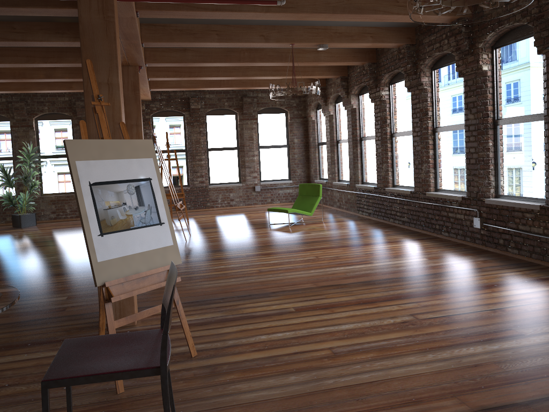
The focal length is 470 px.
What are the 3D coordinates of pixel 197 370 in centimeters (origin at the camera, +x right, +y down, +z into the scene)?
(-51, 124, 315)

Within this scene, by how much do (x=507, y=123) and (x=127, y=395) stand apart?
5466mm

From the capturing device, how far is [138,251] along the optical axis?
3.21 meters

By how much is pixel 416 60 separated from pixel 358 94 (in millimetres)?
2830

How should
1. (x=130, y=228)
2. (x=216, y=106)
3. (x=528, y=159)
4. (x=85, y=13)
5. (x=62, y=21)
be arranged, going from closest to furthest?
1. (x=130, y=228)
2. (x=85, y=13)
3. (x=528, y=159)
4. (x=62, y=21)
5. (x=216, y=106)

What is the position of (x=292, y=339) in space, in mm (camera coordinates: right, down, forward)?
(140, 1178, 3605)

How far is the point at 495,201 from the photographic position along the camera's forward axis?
6.19m

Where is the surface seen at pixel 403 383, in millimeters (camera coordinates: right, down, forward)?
(770, 1189, 2836)

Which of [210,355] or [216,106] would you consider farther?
[216,106]

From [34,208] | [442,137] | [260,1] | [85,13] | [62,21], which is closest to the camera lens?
[85,13]

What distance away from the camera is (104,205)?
122 inches

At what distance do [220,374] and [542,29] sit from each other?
485cm

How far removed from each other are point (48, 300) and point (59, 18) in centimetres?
375

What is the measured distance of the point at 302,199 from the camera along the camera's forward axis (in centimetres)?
1014

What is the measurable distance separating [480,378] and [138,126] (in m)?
6.83

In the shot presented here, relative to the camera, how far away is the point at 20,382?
122 inches

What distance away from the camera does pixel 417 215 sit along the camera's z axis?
26.7 ft

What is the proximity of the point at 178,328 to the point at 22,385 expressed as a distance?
4.06 feet

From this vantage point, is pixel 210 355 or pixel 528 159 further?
pixel 528 159

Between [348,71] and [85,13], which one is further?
[348,71]

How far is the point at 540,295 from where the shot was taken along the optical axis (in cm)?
434

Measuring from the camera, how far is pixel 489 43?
20.4 feet

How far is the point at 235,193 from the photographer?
534 inches
